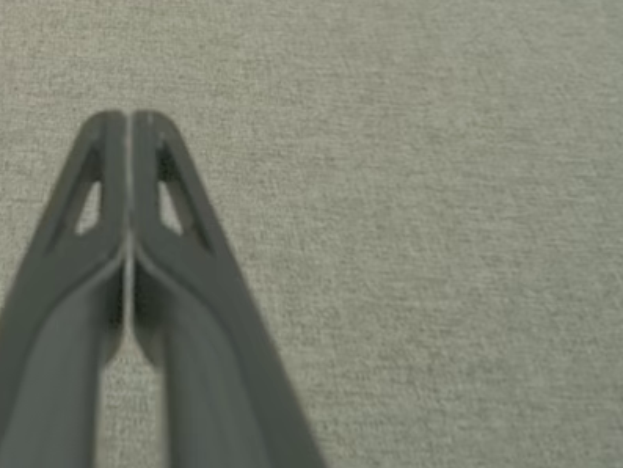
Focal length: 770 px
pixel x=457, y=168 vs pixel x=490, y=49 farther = Pixel x=490, y=49.
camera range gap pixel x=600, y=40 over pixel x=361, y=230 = 9 cm.
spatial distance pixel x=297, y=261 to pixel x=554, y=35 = 16 cm.
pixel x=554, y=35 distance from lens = 32 cm.
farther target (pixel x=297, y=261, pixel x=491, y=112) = Pixel x=491, y=112.
